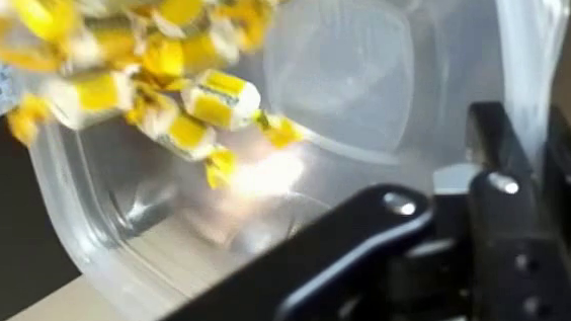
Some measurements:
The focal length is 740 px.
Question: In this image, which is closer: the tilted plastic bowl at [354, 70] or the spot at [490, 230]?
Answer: The spot at [490, 230].

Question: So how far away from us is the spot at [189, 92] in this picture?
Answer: 19.4cm.

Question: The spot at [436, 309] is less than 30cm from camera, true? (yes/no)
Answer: Yes.

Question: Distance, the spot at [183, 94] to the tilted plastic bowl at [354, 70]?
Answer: 4.6cm.

